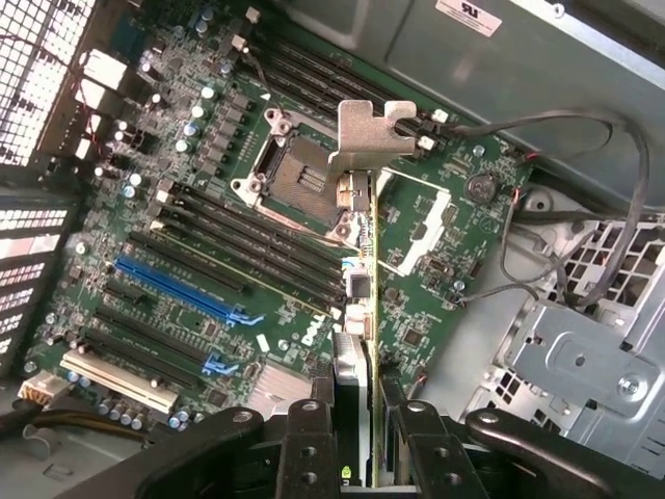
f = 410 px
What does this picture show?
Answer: A black gripper holds a thin circuit card with a metal bracket above a green motherboard inside a computer case.
Looking at this photo, what's the depth of the empty processor socket at (302, 165) in cm?
Answer: ~29.4cm
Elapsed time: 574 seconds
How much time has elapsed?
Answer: 574 seconds
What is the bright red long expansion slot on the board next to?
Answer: The brightly coloured long slot is blue, not red; it's beside black slots.
What's the depth to the green motherboard at (436, 301) in cm?
Answer: ~31.2cm
What's the length of the vector from the empty processor socket at (302, 165) to the surface at (215, 187) in cm?
Answer: ~6.5cm
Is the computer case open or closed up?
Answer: The case is open, with its insides exposed.
i need the depth for the surface at (110, 74)
Give it in cm.
Answer: ~25.8cm
